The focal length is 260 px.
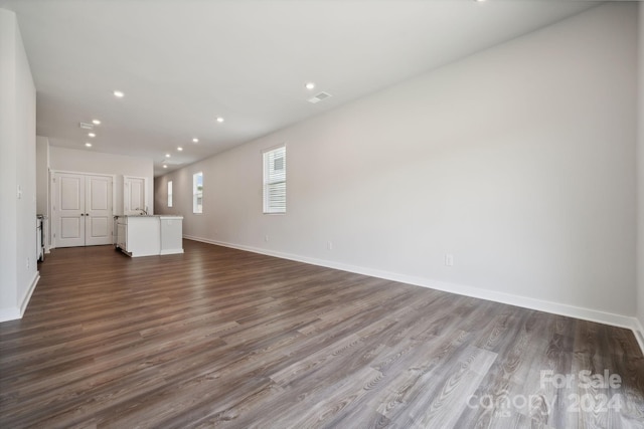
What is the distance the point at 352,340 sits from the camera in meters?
1.92

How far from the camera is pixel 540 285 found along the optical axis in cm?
251

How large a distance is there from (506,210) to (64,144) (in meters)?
9.53

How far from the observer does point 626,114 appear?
2.14 meters

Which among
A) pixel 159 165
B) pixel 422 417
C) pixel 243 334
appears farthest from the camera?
pixel 159 165

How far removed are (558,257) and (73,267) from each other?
671 centimetres

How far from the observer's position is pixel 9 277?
2236 millimetres

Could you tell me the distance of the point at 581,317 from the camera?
90.7 inches

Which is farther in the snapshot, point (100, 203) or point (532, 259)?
point (100, 203)

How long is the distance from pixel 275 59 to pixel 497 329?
11.5 feet

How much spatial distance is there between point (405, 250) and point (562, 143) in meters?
1.94

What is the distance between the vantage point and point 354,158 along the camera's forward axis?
4.13 meters

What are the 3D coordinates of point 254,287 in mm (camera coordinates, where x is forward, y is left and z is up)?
(3242, 849, -918)

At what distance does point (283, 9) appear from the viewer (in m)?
2.29

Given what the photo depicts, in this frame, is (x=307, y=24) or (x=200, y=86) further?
(x=200, y=86)

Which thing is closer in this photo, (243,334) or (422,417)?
(422,417)

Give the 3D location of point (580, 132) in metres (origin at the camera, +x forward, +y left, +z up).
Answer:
(2.33, -2.32, 0.74)

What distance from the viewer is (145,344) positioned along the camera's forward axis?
72.4 inches

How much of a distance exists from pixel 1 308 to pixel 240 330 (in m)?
2.07

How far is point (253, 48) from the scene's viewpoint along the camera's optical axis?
2826 millimetres

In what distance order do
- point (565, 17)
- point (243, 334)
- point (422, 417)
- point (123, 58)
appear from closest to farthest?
1. point (422, 417)
2. point (243, 334)
3. point (565, 17)
4. point (123, 58)

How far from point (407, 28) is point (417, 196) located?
1.84 m

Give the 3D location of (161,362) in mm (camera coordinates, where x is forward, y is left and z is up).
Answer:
(1613, 999, -920)
